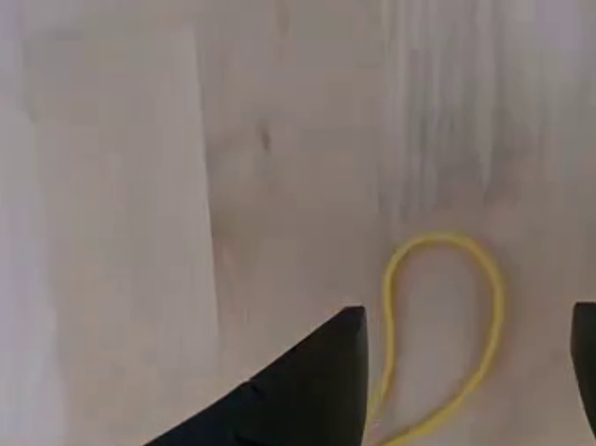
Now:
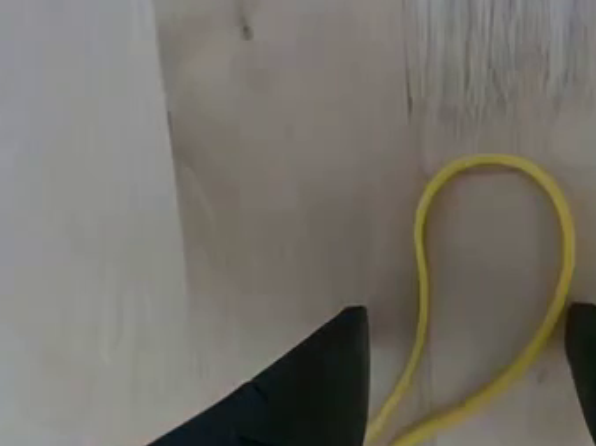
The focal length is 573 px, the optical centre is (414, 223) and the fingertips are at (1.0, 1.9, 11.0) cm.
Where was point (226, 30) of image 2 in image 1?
[252, 145]
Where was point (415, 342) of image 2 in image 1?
[383, 375]
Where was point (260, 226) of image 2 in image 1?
[273, 284]
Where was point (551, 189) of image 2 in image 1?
[483, 259]
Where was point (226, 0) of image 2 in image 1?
[251, 125]
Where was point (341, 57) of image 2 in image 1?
[333, 165]
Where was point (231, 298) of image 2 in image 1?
[252, 337]
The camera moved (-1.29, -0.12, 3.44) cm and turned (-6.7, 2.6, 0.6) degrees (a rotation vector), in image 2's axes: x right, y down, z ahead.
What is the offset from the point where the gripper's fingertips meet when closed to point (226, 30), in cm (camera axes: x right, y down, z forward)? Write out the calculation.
In image 1: (252, 145)
Lens distortion: small
With the camera's turn undone = (252, 145) rotated by (6.7, -2.6, -0.6) degrees = (218, 76)
Disparity in y = 76 - 30 = 46 px
Pixels from centre = 76 - 223 = -147 px
Depth = (focal length × move down - pixels from centre × move ahead) / disparity = (573 × (-0.12) - (-147) × 3.44) / 46 = (-68.76 - (-505.68)) / 46 = 436.92 / 46 = 9.5 cm
Right of the camera = (x - centre x) × depth / focal length = (226 - 414) × 9.5 / 573 = -3.1 cm
Down from the camera = (y - centre y) × depth / focal length = (30 - 223) × 9.5 / 573 = -3.2 cm
Offset = (right, down, depth) - fingertips = (-3.1, -3.2, 9.5) - (1.0, 1.9, 11.0) = (-4.1, -5.1, -1.5) cm
Between the fingers? no
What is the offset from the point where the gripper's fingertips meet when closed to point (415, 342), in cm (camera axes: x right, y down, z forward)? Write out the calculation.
In image 1: (383, 375)
Lens distortion: small
With the camera's turn undone = (383, 375) rotated by (6.7, -2.6, -0.6) degrees = (359, 306)
Disparity in x = 359 - 415 = -56 px
Pixels from centre = 359 - 414 = -55 px
Depth = (focal length × move right - pixels from centre × move ahead) / disparity = (573 × (-1.29) - (-55) × 3.44) / (-56) = (-739.17 - (-189.2)) / (-56) = -549.97 / (-56) = 9.8 cm
Right of the camera = (x - centre x) × depth / focal length = (415 - 414) × 9.8 / 573 = 0.0 cm
Down from the camera = (y - centre y) × depth / focal length = (342 - 223) × 9.8 / 573 = 2.0 cm
Offset = (right, down, depth) - fingertips = (0.0, 2.0, 9.8) - (1.0, 1.9, 11.0) = (-1.0, 0.1, -1.2) cm
Between the fingers? yes
